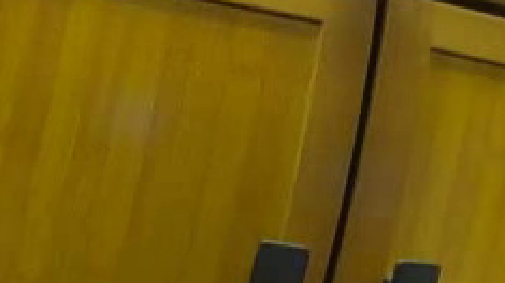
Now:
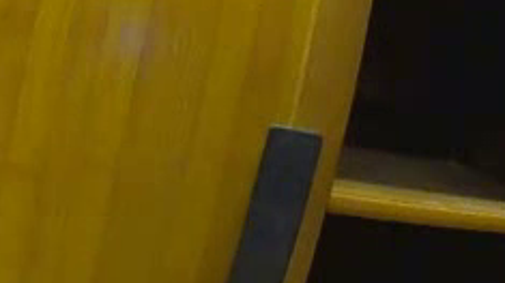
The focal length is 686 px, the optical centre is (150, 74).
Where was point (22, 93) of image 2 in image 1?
[28, 209]
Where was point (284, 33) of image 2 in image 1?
[274, 150]
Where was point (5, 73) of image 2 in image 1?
[12, 191]
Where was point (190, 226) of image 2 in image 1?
out of view
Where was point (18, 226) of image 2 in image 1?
out of view
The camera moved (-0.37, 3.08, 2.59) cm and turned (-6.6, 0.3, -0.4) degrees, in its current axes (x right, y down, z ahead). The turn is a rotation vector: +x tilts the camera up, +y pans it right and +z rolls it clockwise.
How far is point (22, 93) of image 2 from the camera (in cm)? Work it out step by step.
Same point in image 1: (28, 209)
Lens distortion: too large to triangulate
Depth ≈ 35.8 cm
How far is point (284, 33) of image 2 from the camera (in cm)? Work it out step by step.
Same point in image 1: (274, 150)
Lens distortion: too large to triangulate
Depth ≈ 36.8 cm
